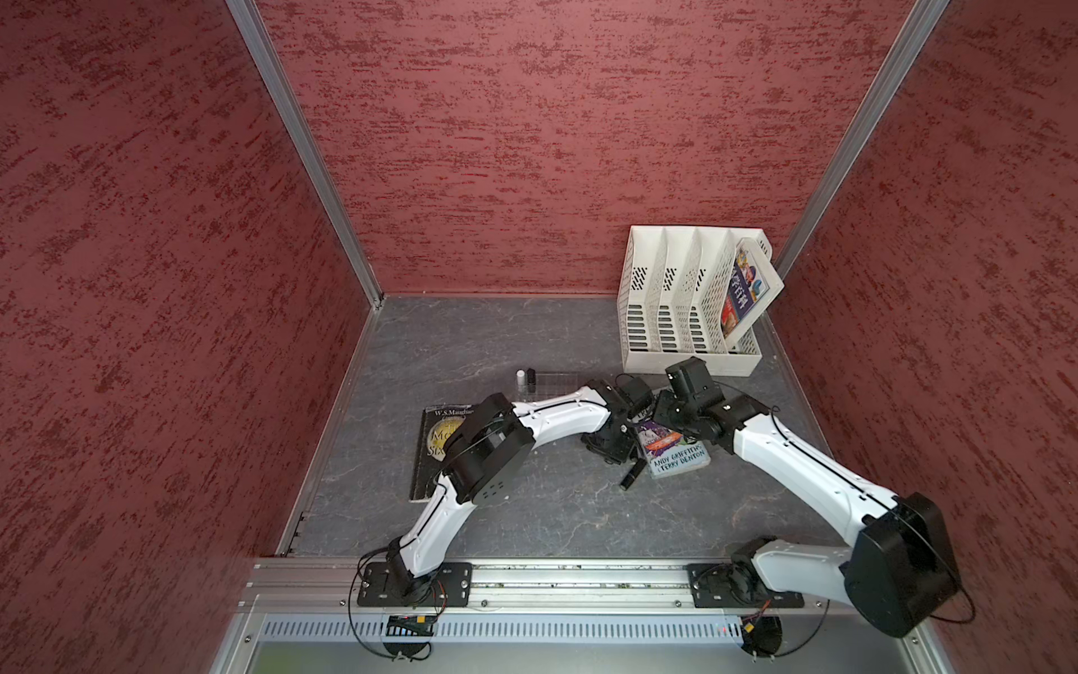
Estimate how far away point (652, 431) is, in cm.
93.6
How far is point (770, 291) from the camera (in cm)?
92.6
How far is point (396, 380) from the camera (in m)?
1.045
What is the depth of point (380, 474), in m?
0.886
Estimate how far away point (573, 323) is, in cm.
117.7
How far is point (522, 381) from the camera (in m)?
0.961
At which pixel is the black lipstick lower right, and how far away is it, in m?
(626, 482), 0.867 m
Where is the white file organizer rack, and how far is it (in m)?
(671, 288), 1.177 m
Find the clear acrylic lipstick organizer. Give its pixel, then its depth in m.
(547, 387), 1.012 m
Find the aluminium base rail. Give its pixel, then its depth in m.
(584, 589), 0.760 m
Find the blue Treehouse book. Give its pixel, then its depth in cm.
(668, 452), 90.1 cm
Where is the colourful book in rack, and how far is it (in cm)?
(749, 283), 97.0 cm
